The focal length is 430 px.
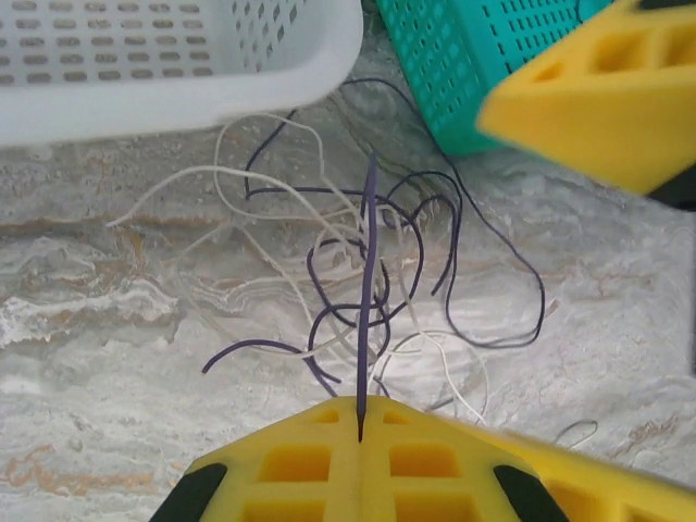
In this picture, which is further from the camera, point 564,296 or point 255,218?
point 564,296

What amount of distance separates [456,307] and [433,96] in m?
0.133

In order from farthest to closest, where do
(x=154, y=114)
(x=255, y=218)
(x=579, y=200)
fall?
(x=579, y=200) → (x=255, y=218) → (x=154, y=114)

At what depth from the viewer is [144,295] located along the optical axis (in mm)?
221

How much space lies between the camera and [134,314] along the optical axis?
0.219 m

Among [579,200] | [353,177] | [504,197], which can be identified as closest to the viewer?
[353,177]

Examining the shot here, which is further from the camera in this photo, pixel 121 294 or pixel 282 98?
pixel 121 294

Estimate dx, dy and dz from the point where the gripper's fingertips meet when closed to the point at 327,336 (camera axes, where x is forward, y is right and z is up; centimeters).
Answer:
(15.7, -1.6, -0.9)

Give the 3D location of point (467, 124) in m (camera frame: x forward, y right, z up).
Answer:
(0.235, 0.063, 0.076)

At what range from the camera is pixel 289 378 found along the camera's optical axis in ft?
0.787

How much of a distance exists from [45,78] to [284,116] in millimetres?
122

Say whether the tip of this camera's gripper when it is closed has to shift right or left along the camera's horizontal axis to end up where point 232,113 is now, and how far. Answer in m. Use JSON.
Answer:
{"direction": "left", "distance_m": 0.042}

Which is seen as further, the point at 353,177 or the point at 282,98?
the point at 353,177

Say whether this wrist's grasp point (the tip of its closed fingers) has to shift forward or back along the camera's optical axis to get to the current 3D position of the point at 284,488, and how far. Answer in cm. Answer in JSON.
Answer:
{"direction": "back", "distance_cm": 3.4}

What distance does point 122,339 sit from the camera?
21.5 centimetres

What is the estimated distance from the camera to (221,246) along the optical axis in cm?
23.6

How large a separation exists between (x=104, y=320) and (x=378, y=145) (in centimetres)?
18.7

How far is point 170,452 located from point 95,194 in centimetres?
13.9

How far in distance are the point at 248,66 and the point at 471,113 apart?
12.1 cm

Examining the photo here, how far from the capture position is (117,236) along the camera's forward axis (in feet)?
0.723

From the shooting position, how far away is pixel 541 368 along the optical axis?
294 mm

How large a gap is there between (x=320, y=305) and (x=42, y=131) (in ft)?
0.522

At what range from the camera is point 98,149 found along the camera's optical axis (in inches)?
8.74

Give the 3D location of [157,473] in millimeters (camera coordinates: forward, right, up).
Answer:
(213, -99, -107)

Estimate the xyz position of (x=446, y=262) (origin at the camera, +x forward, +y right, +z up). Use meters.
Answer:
(0.281, 0.061, -0.001)

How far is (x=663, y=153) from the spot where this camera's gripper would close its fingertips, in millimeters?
102

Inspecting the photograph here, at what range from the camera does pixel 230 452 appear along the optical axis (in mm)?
68
